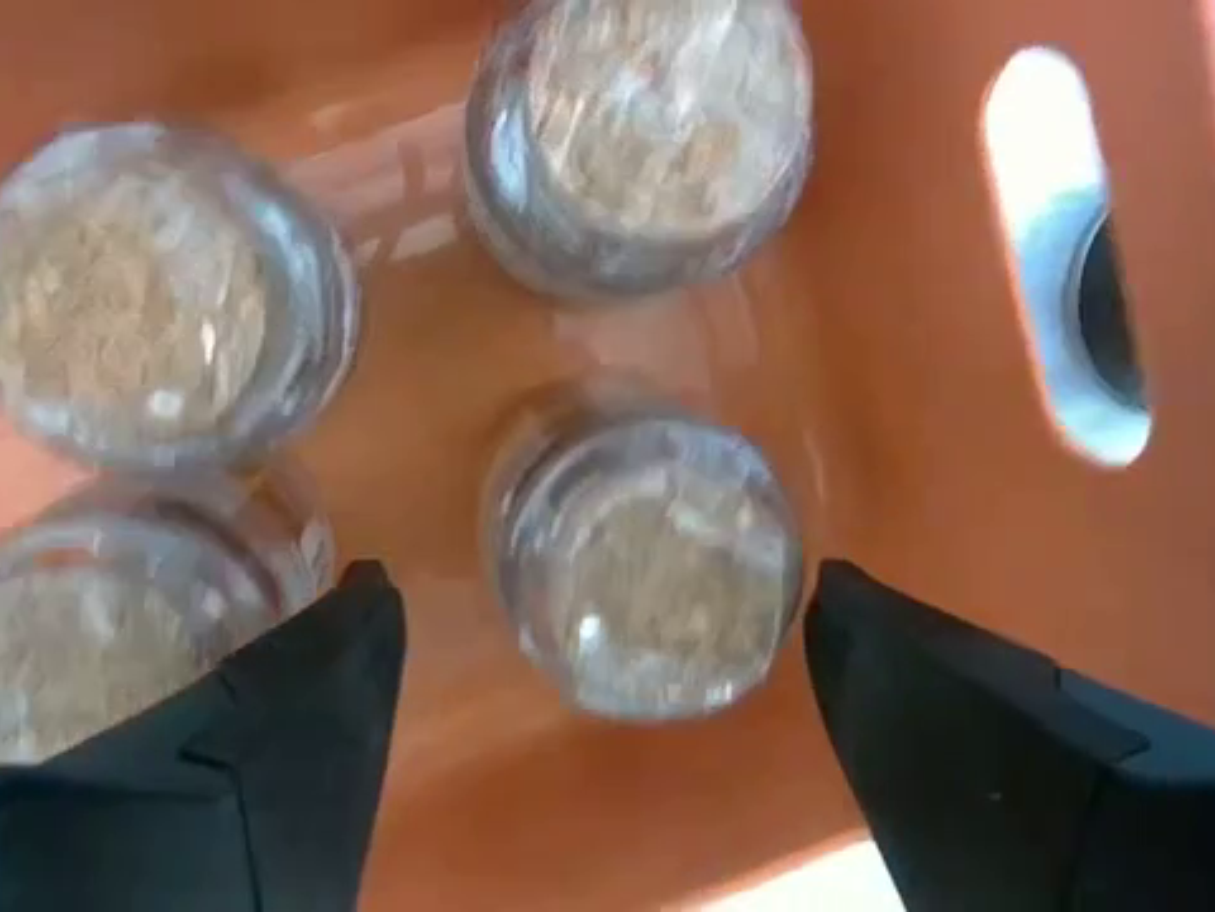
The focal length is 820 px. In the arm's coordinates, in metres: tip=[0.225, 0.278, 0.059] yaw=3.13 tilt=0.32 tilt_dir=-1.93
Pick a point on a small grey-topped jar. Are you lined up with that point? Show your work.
Small grey-topped jar: at (639, 520)
Where the gripper would land: (602, 606)
Error right in the picture ~ 0.002 m
Error up in the picture ~ 0.013 m
Picture right, in the arm's axes = (cos(yaw), sin(yaw)) = (cos(3.13), sin(3.13)) = (-1.000, 0.012)
Picture up, in the arm's axes = (-sin(yaw), cos(yaw)) = (-0.012, -1.000)
Move = error right * picture right + error up * picture up = 0.002 * (-1.000, 0.012) + 0.013 * (-0.012, -1.000) = (-0.002, -0.013) m
New position = tip + move = (0.225, 0.278) + (-0.002, -0.013) = (0.223, 0.265) m
Distance to move = sqrt((-0.002)**2 + (-0.013)**2) = 0.013 m
Lined up (within 0.02 m)? 0.013 < 0.02, so yes
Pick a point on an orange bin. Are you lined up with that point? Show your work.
Orange bin: at (854, 350)
Where the gripper would land: (602, 606)
Error right in the picture ~ 0.048 m
Error up in the picture ~ 0.036 m
Picture right, in the arm's axes = (cos(yaw), sin(yaw)) = (cos(3.13), sin(3.13)) = (-1.000, 0.012)
Picture up, in the arm's axes = (-sin(yaw), cos(yaw)) = (-0.012, -1.000)
Move = error right * picture right + error up * picture up = 0.048 * (-1.000, 0.012) + 0.036 * (-0.012, -1.000) = (-0.048, -0.035) m
New position = tip + move = (0.225, 0.278) + (-0.048, -0.035) = (0.177, 0.243) m
Distance to move = sqrt((-0.048)**2 + (-0.035)**2) = 0.059 m
Lined up (within 0.02 m)? 0.059 >= 0.02, so no
